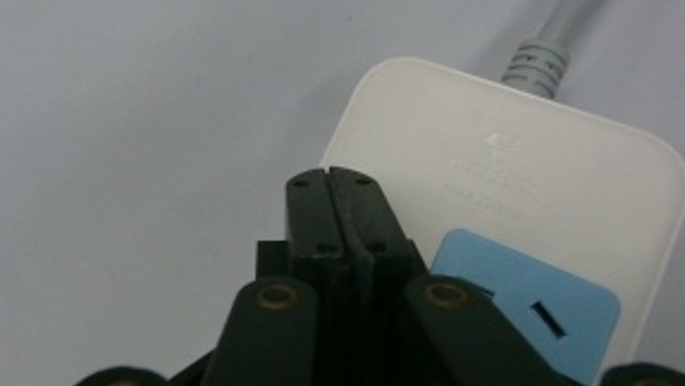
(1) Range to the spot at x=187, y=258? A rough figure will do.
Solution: roughly 15 centimetres
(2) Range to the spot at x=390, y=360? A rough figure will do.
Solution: roughly 8 centimetres
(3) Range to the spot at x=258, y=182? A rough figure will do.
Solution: roughly 15 centimetres
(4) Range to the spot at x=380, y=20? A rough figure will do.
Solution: roughly 16 centimetres
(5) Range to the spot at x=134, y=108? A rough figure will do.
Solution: roughly 16 centimetres
